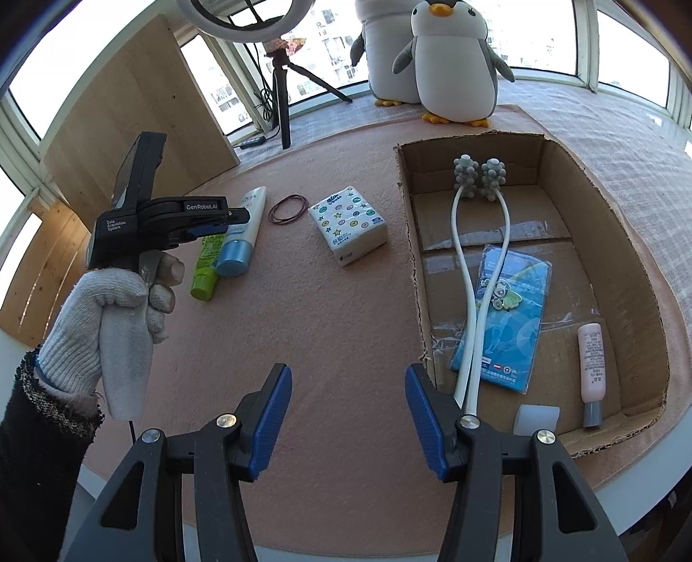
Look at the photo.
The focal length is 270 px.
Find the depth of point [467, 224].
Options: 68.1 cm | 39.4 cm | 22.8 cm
22.8 cm
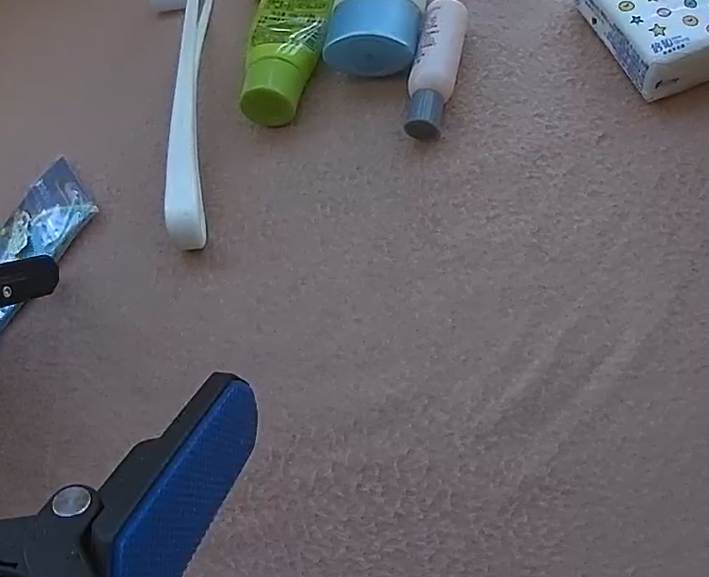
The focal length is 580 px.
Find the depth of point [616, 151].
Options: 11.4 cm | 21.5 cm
21.5 cm
